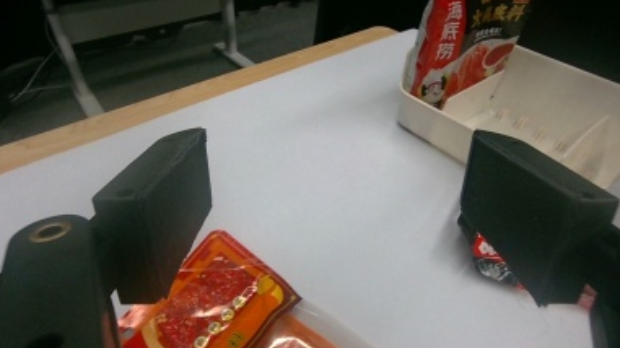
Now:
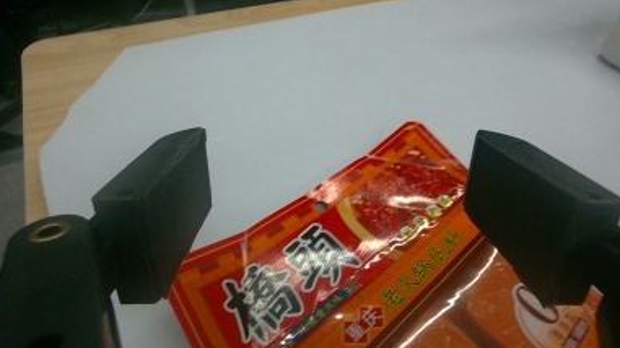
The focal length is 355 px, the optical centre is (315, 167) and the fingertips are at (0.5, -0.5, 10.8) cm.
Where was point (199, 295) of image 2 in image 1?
out of view
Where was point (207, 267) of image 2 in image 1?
out of view
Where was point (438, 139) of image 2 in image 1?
[239, 241]
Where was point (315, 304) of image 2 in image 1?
out of view
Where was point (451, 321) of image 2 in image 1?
out of view
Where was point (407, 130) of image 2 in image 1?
[212, 239]
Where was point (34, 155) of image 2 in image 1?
out of view
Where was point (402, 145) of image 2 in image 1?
[207, 254]
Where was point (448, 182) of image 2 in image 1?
[245, 282]
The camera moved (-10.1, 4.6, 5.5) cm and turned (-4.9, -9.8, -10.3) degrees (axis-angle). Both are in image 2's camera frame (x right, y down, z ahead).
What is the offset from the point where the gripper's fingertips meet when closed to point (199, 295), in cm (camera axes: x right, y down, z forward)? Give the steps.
Match in image 1: out of view, so can't triangulate
Depth ~ 15.1 cm
Right of the camera = (x - centre x) * depth / focal length = (199 - 315) * 15.1 / 355 = -4.9 cm
Down from the camera = (y - centre y) * depth / focal length = (295 - 167) * 15.1 / 355 = 5.4 cm
From the fingertips = (right, down, depth) - fingertips = (-4.9, 5.4, 15.1) - (0.5, -0.5, 10.8) = (-5.4, 5.9, 4.3) cm
Between the fingers? no
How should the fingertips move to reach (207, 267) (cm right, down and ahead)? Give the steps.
Match in image 1: out of view, so can't triangulate
Depth ~ 16.1 cm
Right of the camera = (x - centre x) * depth / focal length = (207 - 315) * 16.1 / 355 = -4.9 cm
Down from the camera = (y - centre y) * depth / focal length = (267 - 167) * 16.1 / 355 = 4.5 cm
From the fingertips = (right, down, depth) - fingertips = (-4.9, 4.5, 16.1) - (0.5, -0.5, 10.8) = (-5.4, 5.0, 5.3) cm
Between the fingers? no
